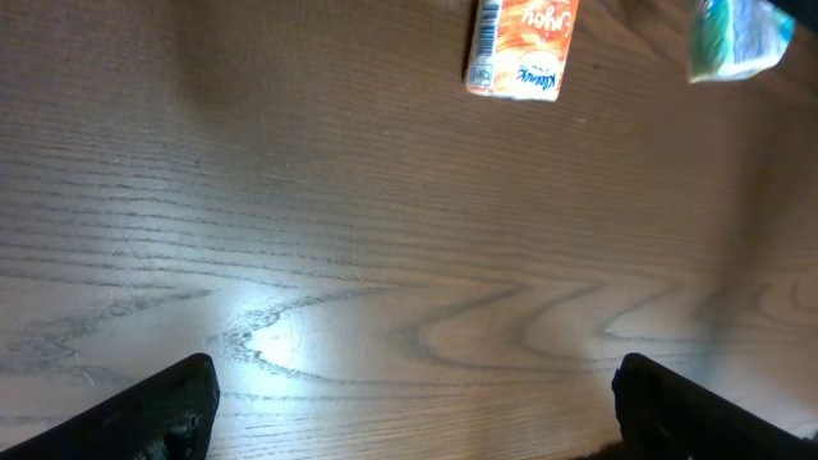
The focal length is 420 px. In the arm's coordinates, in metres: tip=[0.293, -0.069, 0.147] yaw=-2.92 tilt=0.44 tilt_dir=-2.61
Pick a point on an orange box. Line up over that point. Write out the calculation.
Orange box: at (524, 27)
Spot straight below the gripper: (293, 205)
Error right in the image ≈ 0.122 m
Error up in the image ≈ 0.097 m
Image right, in the arm's axes = (cos(yaw), sin(yaw)) = (cos(-2.92), sin(-2.92)) = (-0.976, -0.220)
Image up, in the arm's axes = (-sin(yaw), cos(yaw)) = (0.220, -0.976)
Move = error right × image right + error up × image up = 0.122 × (-0.976, -0.220) + 0.097 × (0.220, -0.976) = (-0.098, -0.122) m
Goal = tip + move = (0.293, -0.069) + (-0.098, -0.122) = (0.195, -0.191) m
Length of the move = √((-0.098)² + (-0.122)²) = 0.156 m
Lined up already (within 0.02 m)? 0.156 ≥ 0.02, so no
